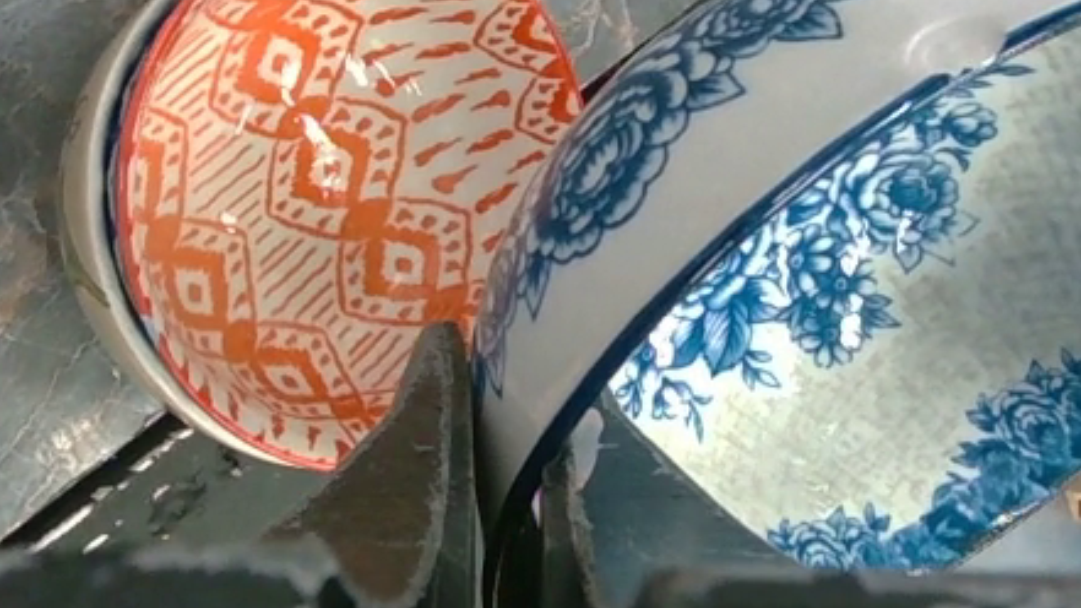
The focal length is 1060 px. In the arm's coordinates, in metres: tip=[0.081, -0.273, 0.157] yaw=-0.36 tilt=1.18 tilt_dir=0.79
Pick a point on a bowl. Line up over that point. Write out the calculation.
Bowl: pixel (349, 111)
Where the gripper would land: (183, 355)
Error right in the image ≈ 0.045 m
Error up in the image ≈ 0.060 m
Image right, in the arm's axes = (cos(yaw), sin(yaw)) = (cos(-0.36), sin(-0.36)) = (0.936, -0.352)
Image up, in the arm's axes = (-sin(yaw), cos(yaw)) = (0.352, 0.936)
Move = error right × image right + error up × image up = 0.045 × (0.936, -0.352) + 0.060 × (0.352, 0.936) = (0.063, 0.040) m
Target = tip + move = (0.081, -0.273) + (0.063, 0.040) = (0.144, -0.233) m
Length of the move = √(0.063² + 0.040²) = 0.075 m
Lined up before the move (within 0.02 m)? 0.075 ≥ 0.02, so no
